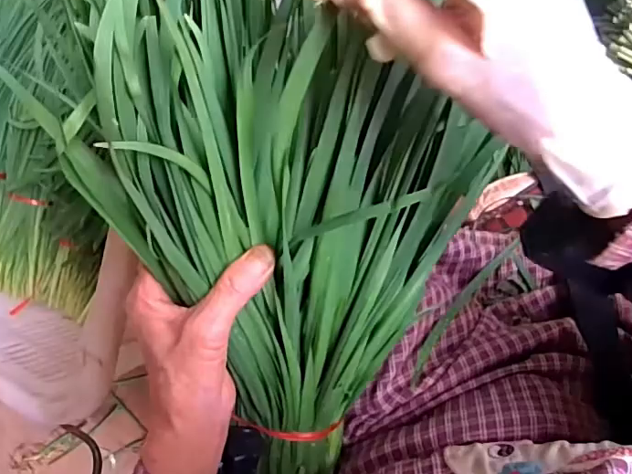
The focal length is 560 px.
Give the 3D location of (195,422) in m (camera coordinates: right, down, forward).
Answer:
(-0.066, 0.108, 0.306)

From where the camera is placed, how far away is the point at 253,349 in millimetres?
333

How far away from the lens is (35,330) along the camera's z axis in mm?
621

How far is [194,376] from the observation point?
11.91 inches

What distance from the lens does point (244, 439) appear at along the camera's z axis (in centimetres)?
37.2

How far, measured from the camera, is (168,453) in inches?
12.00

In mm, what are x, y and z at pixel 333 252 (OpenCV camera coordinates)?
(10, 9, 318)

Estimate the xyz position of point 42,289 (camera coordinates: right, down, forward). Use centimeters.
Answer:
(-35.7, 7.8, 67.6)

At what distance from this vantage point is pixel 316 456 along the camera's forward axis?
1.260 feet

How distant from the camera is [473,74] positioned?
177 millimetres

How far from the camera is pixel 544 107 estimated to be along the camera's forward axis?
0.565 feet

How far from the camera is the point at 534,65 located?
0.544 feet
